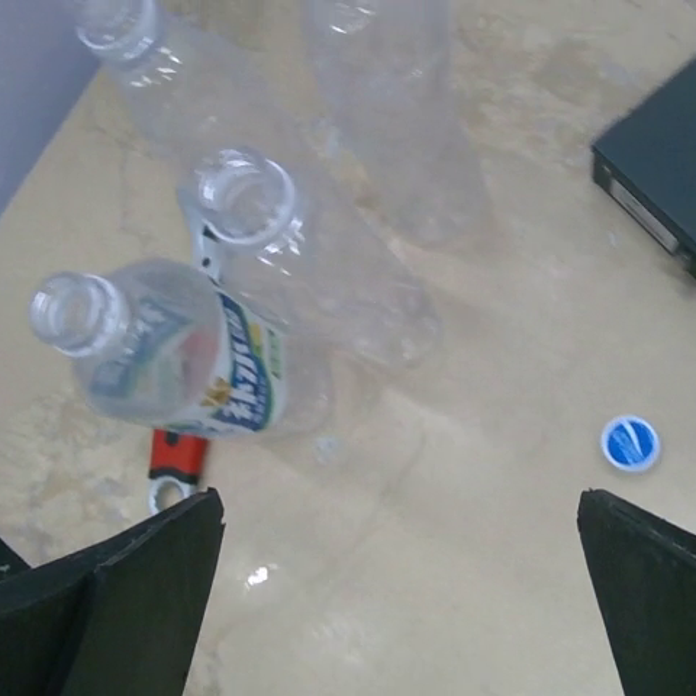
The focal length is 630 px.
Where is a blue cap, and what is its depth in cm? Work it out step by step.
Pixel: (631, 438)
Opposite edges: (609, 423), (652, 466)
Apparent span = √((652 − 609)² + (466 − 423)²) = 61 px
Physical span ≈ 3.1 cm
Distance = focal length × physical span / apparent span = 630 × 3.1 / 61 = 32.0 cm
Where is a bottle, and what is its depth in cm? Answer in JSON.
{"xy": [379, 42], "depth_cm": 24.6}
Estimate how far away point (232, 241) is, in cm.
20.8
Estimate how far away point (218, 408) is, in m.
0.279
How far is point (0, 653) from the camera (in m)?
0.065
